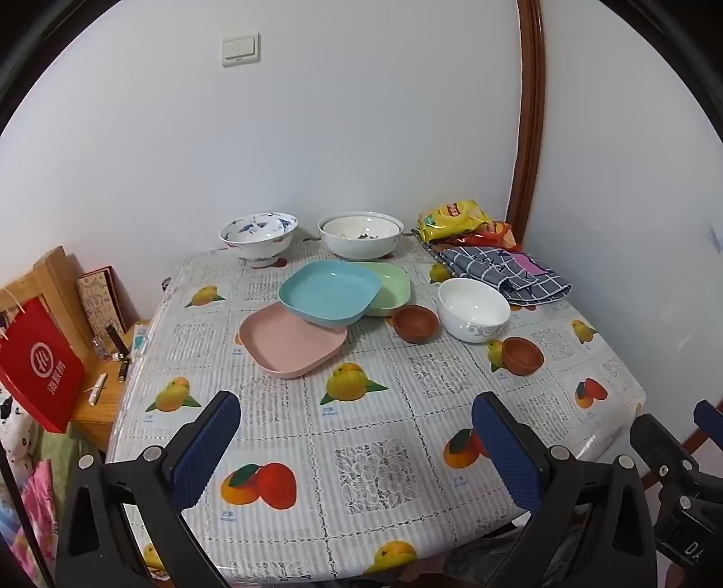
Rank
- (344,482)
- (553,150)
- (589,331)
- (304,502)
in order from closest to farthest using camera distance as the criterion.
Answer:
(304,502), (344,482), (589,331), (553,150)

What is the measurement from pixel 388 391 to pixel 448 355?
0.113 meters

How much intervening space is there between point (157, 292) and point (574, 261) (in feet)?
3.949

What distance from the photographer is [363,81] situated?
486 millimetres

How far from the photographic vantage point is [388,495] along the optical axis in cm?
23.6

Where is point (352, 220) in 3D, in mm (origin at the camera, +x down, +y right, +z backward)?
(-239, -12, -677)

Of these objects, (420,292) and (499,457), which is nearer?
(499,457)

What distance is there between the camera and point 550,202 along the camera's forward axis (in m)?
0.627

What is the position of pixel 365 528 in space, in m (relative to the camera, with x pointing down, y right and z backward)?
(0.202, 0.008, -0.207)

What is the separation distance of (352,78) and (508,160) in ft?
1.714

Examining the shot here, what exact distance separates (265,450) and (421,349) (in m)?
0.256

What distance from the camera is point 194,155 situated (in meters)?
0.503

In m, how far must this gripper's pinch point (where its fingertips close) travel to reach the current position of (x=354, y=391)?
0.217

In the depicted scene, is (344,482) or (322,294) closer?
(344,482)

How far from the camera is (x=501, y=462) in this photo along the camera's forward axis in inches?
3.09

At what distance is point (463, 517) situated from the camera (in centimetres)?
21.1

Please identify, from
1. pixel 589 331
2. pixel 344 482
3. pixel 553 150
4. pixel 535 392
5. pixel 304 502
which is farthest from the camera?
pixel 553 150

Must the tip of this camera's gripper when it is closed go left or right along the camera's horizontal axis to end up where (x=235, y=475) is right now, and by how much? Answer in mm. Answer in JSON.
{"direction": "left", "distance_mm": 129}

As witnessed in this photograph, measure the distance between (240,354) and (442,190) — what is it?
0.663 meters

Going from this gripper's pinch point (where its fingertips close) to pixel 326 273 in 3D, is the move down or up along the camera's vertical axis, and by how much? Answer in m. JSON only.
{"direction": "up", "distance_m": 0.105}

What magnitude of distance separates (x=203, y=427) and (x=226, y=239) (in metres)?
0.573

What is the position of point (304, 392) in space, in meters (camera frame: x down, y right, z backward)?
(0.097, -0.066, -0.336)

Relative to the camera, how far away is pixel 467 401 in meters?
0.325

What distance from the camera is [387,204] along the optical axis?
70.0 centimetres

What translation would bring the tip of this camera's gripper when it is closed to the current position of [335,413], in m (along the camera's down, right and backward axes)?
(0.080, -0.025, -0.182)

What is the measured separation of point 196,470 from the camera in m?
0.068
